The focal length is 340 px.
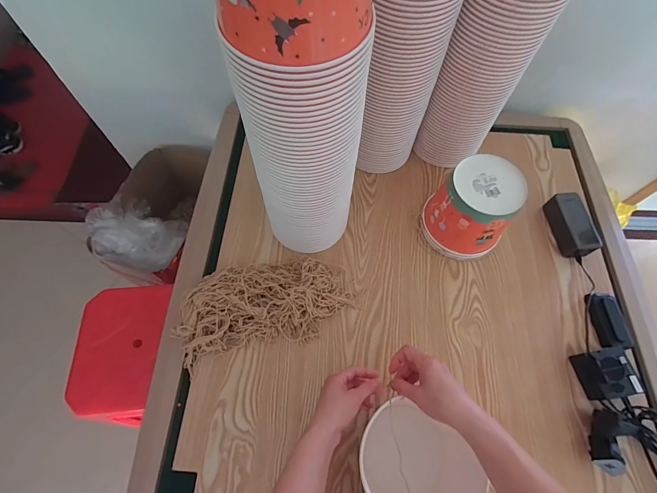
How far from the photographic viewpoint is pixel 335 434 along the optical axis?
16.74 inches

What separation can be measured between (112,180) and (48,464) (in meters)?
1.347

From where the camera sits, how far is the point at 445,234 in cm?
65.7

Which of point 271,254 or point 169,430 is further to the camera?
point 271,254

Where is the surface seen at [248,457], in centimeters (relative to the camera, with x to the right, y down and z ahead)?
(-12.9, 34.1, 54.7)

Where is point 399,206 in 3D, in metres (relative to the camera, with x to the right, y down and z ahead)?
(0.159, -0.090, 0.753)

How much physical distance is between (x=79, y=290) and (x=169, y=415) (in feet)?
5.852

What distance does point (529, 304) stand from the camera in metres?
0.661

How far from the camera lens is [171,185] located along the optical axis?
3.765 ft

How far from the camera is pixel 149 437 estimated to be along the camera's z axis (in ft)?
1.831

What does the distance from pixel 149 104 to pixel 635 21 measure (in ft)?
5.545

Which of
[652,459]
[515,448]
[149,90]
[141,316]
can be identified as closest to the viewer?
[515,448]

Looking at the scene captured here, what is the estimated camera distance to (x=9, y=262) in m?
1.653

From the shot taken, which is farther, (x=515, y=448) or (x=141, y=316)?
(x=141, y=316)

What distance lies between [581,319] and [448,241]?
296 millimetres

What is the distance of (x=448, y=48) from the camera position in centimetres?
58.3

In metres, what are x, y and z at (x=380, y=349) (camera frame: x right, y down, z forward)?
(0.097, 0.191, 0.623)

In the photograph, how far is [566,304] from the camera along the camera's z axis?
0.668 metres

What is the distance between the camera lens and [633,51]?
1.243 meters

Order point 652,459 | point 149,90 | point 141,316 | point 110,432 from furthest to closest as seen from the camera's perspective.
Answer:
point 110,432 > point 149,90 > point 141,316 > point 652,459

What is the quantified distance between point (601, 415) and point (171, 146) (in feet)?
4.100

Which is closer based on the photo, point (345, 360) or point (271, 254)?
point (345, 360)

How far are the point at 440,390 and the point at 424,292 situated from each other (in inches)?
10.88
